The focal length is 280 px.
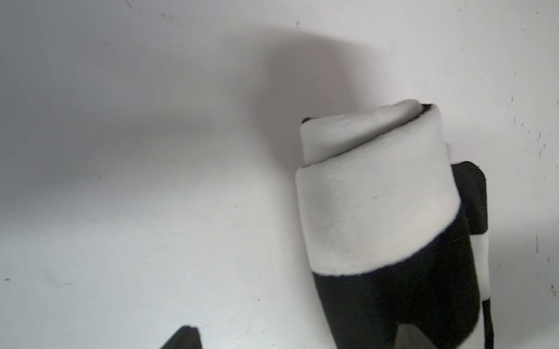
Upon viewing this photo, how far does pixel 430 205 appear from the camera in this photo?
0.132 meters

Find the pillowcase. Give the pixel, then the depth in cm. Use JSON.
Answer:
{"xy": [378, 211], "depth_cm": 12.9}

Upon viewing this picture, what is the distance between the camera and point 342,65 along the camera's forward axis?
0.229 m

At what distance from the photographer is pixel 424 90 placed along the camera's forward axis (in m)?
0.264

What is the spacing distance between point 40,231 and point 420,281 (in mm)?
191

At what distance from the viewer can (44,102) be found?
0.511 feet

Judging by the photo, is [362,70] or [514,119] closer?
[362,70]

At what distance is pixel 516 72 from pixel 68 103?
45.4 cm

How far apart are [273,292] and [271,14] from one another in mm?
185

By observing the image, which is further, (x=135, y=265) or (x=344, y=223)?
(x=135, y=265)

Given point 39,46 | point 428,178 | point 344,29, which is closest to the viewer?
point 428,178

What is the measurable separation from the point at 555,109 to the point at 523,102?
0.086m

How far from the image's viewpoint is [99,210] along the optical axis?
161 millimetres

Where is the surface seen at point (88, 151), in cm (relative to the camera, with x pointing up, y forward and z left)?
(1.1, 16.1, 10.2)

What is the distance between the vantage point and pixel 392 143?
0.125 meters

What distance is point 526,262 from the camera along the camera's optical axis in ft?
1.029

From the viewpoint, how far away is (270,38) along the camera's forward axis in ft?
0.675

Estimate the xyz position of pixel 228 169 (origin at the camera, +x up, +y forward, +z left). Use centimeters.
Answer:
(0.3, 18.7, 3.2)
